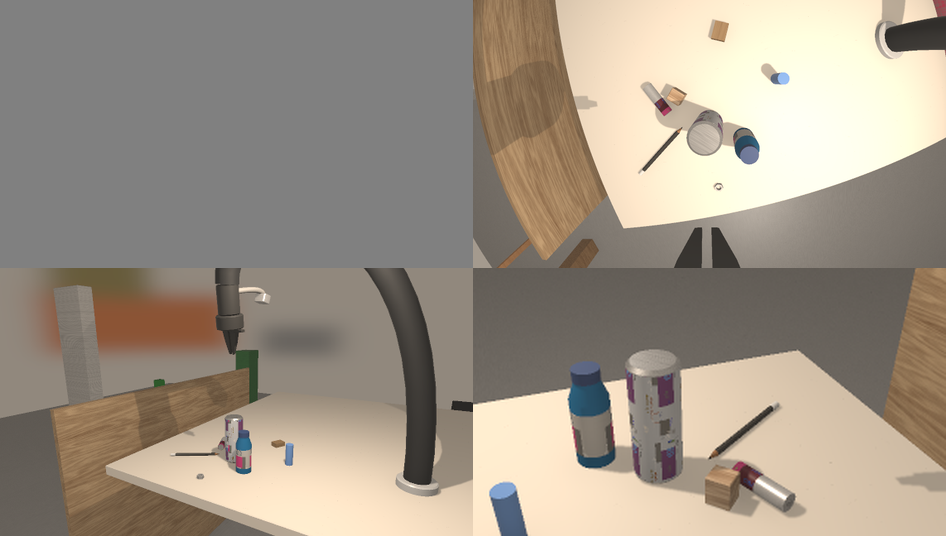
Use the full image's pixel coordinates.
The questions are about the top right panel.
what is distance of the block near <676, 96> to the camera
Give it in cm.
41
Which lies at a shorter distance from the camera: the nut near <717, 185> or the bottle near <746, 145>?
bottle
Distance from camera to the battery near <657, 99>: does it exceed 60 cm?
No
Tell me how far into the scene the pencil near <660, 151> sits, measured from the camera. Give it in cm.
46
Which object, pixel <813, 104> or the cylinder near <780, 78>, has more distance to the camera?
pixel <813, 104>
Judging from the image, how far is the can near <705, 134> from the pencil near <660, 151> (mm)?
179
